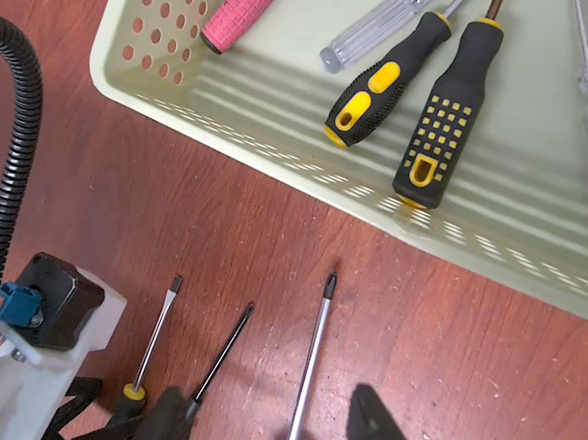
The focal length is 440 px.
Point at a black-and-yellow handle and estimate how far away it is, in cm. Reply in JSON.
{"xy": [455, 102], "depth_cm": 21.7}
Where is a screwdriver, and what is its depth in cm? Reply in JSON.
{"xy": [247, 2], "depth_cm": 26.9}
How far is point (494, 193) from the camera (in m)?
0.231
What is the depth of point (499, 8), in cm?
22.6
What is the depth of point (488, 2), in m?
0.238
